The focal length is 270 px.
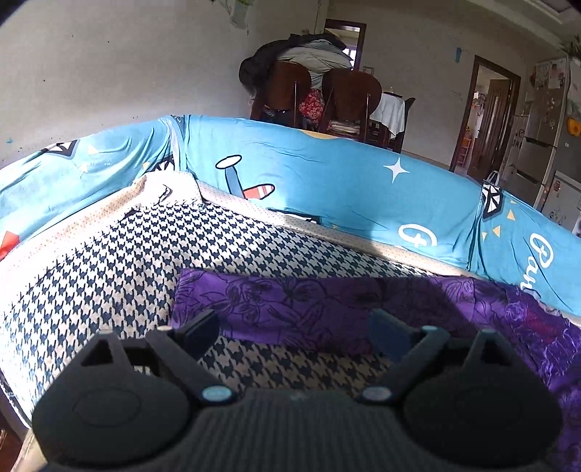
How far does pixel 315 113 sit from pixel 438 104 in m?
2.852

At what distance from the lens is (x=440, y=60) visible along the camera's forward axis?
279.2cm

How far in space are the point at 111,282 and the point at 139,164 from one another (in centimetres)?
29.4

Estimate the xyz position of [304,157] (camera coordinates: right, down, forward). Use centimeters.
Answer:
(1.5, -18.2, 50.8)

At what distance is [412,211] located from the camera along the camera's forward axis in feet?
1.532

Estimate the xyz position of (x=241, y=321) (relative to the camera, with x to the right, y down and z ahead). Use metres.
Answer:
(-0.066, 0.084, 0.311)

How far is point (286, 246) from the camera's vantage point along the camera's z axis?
45.5 cm

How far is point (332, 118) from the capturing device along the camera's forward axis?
5.100 feet

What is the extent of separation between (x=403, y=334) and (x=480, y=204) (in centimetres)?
45.3

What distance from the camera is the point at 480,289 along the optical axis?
0.375m

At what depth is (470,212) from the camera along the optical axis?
42.9cm

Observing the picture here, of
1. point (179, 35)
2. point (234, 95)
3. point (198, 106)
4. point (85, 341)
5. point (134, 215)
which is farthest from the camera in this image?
point (234, 95)

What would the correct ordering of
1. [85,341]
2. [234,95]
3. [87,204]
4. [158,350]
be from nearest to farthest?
[158,350] → [85,341] → [87,204] → [234,95]

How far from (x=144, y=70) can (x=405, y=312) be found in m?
1.187

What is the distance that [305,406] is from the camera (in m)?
0.056

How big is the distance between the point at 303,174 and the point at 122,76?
850 millimetres

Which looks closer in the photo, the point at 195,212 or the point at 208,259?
the point at 208,259

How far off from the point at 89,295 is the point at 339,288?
34.6 cm

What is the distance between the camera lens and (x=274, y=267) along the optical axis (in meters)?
0.408

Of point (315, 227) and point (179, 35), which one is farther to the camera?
point (179, 35)

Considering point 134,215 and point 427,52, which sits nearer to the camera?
point 134,215

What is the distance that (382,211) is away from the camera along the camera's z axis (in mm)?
485

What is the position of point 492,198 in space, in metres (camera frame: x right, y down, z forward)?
(0.378, -0.100, 0.414)
